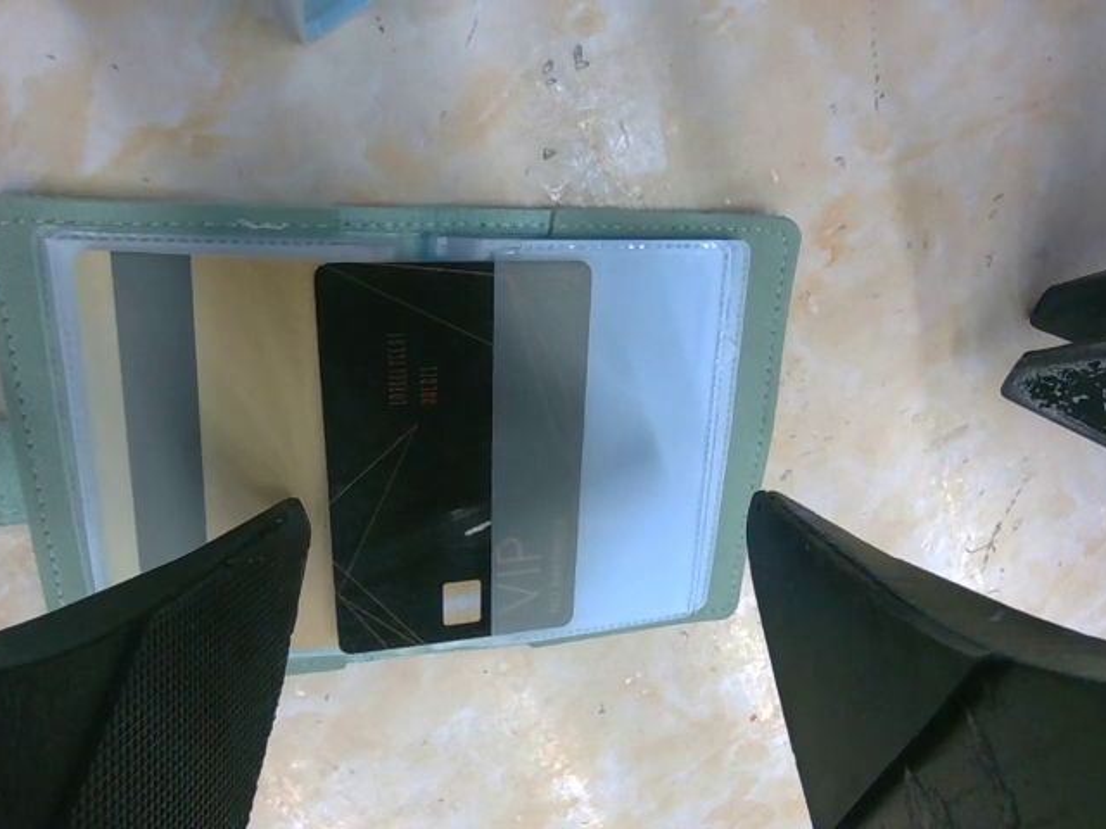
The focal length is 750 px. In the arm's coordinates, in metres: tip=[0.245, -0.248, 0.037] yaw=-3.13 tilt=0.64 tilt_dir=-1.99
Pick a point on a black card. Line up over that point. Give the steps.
Black card: pixel (405, 315)
Going straight down, the gripper lands at: (511, 482)
Gap right in the picture ≈ -0.022 m
Gap up in the picture ≈ 0.037 m
Picture right, in the arm's axes = (cos(yaw), sin(yaw)) = (cos(-3.13), sin(-3.13)) = (-1.000, -0.012)
Picture up, in the arm's axes = (-sin(yaw), cos(yaw)) = (0.012, -1.000)
Move = gap right × picture right + gap up × picture up = -0.022 × (-1.000, -0.012) + 0.037 × (0.012, -1.000) = (0.022, -0.037) m
Goal = tip + move = (0.245, -0.248) + (0.022, -0.037) = (0.267, -0.285) m
Length of the move = √(0.022² + (-0.037)²) = 0.043 m
Lined up before the move (within 0.02 m)? 0.043 ≥ 0.02, so no
